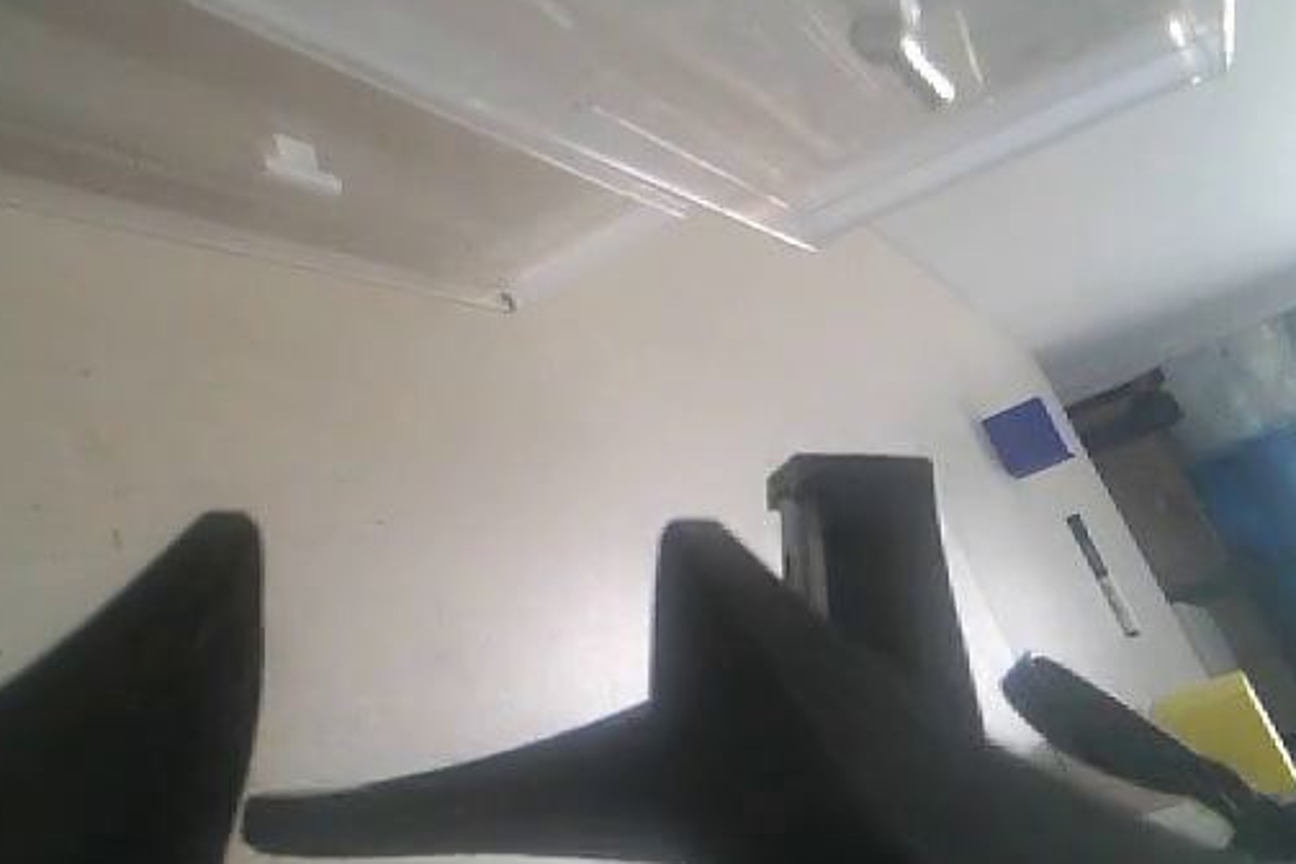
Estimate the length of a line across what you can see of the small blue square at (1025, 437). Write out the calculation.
Actual size ≈ 6.8 cm
Edges: (1010, 406), (1041, 468)
Apparent size = √((1041 − 1010)² + (468 − 406)²) = 69 px
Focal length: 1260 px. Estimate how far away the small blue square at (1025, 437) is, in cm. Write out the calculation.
Depth = focal length × actual size / apparent size = 1260 × 6.8 / 69 = 124.2 cm
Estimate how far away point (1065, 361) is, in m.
2.136
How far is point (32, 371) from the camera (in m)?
0.264
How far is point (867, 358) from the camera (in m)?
0.953
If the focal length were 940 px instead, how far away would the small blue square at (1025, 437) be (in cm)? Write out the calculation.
Depth = focal length × actual size / apparent size = 940 × 6.8 / 69 = 92.6 cm
